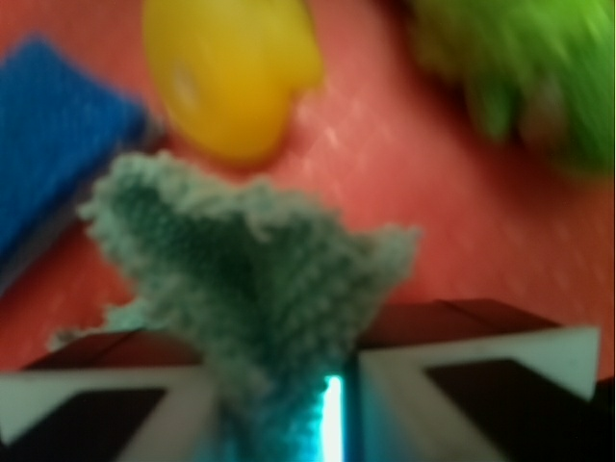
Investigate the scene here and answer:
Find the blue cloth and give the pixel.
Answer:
(261, 290)

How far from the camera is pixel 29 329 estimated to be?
77mm
